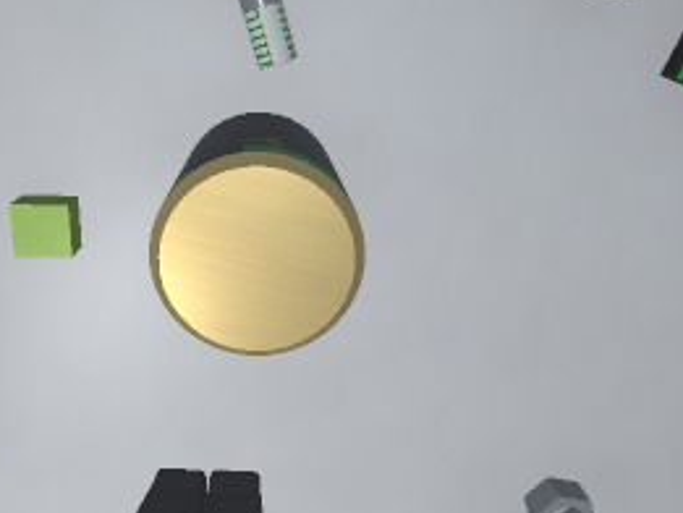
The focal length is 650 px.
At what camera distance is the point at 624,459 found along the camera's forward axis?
1.310 feet

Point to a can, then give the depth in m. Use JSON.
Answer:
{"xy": [257, 239], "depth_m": 0.214}

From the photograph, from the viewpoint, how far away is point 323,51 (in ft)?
0.991

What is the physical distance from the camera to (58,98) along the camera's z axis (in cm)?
29.4

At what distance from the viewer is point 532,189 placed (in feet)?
1.106

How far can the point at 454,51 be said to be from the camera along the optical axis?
30.9 cm

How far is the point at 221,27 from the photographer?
0.293 m

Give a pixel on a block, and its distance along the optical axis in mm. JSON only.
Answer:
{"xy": [45, 226], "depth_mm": 296}

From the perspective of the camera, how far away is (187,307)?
0.220m

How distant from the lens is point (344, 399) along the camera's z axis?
0.366m

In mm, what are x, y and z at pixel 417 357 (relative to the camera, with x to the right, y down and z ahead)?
(39, 54, 362)

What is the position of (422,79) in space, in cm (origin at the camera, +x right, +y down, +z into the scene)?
(3.7, -8.4, 31.2)
